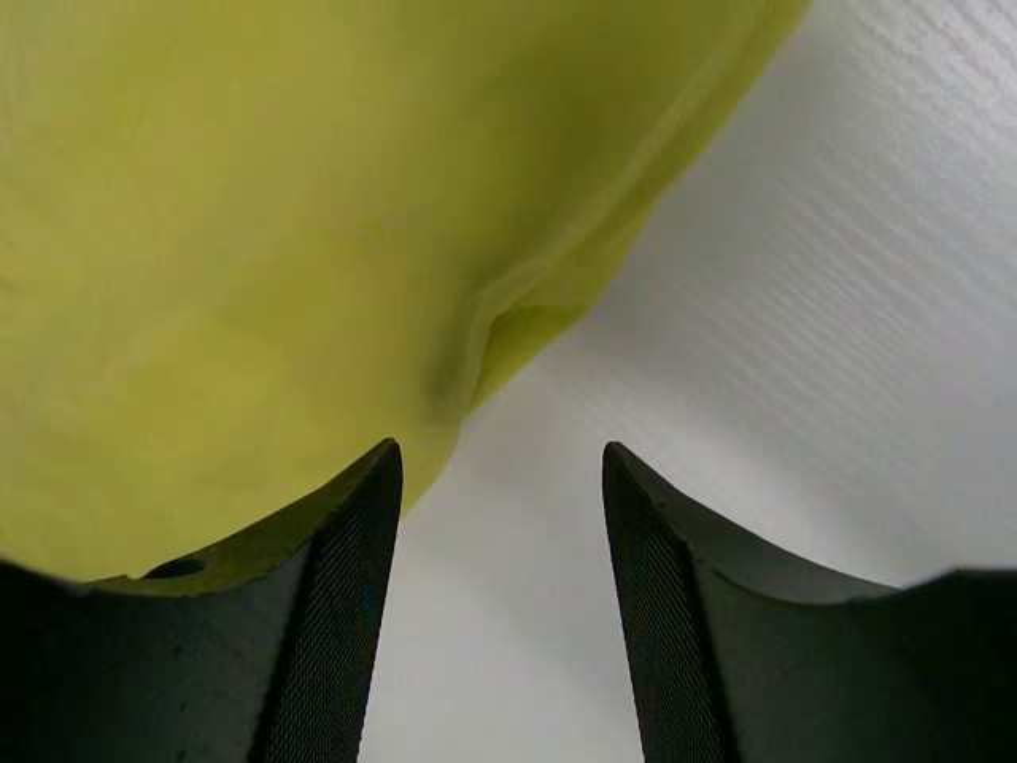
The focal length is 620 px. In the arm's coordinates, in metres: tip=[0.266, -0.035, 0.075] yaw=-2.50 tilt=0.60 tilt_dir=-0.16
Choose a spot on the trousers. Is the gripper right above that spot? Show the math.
Trousers: pixel (239, 239)
Where the gripper would land: (584, 362)
Offset right in the image ~ -0.123 m
Offset up in the image ~ 0.031 m
Image right, in the arm's axes = (cos(yaw), sin(yaw)) = (cos(-2.50), sin(-2.50)) = (-0.801, -0.598)
Image up, in the arm's axes = (-sin(yaw), cos(yaw)) = (0.598, -0.801)
Move = offset right * image right + offset up * image up = -0.123 * (-0.801, -0.598) + 0.031 * (0.598, -0.801) = (0.117, 0.049) m
Goal = tip + move = (0.266, -0.035) + (0.117, 0.049) = (0.383, 0.014) m
Length of the move = sqrt(0.117**2 + 0.049**2) = 0.127 m
Lined up (within 0.02 m)? 0.127 >= 0.02, so no
